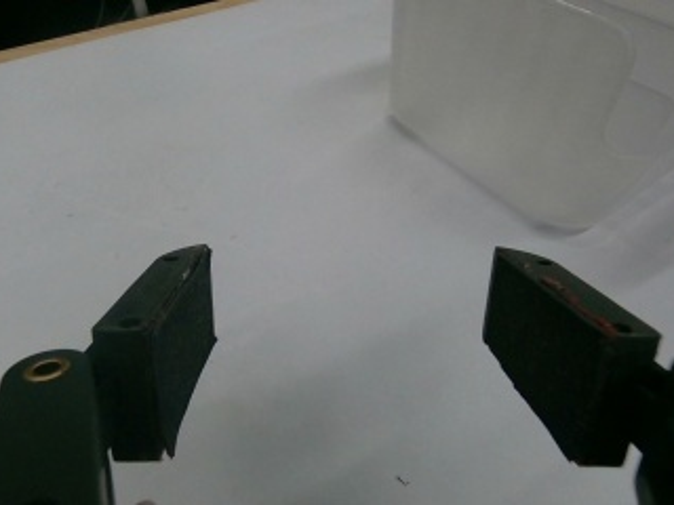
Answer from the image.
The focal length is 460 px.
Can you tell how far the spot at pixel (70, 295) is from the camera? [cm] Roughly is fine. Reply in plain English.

Looking through the camera, the spot at pixel (70, 295) is about 18 cm away.

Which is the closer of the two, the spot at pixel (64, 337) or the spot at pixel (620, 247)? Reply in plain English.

Comparing the spot at pixel (64, 337) with the spot at pixel (620, 247), the nearer to the camera is the spot at pixel (64, 337).

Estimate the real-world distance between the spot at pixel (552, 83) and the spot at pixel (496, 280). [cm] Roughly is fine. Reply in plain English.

Between the spot at pixel (552, 83) and the spot at pixel (496, 280), the distance is 11 cm.

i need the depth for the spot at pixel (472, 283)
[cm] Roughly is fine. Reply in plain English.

In this image, the depth of the spot at pixel (472, 283) is roughly 20 cm.

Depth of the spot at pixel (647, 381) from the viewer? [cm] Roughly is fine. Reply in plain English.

Along the camera's viewing axis, the spot at pixel (647, 381) is 7 cm out.

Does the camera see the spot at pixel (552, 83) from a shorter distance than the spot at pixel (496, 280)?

No.

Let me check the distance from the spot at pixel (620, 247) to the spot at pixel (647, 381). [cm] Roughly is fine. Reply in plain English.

Going straight from the spot at pixel (620, 247) to the spot at pixel (647, 381) covers 16 cm.

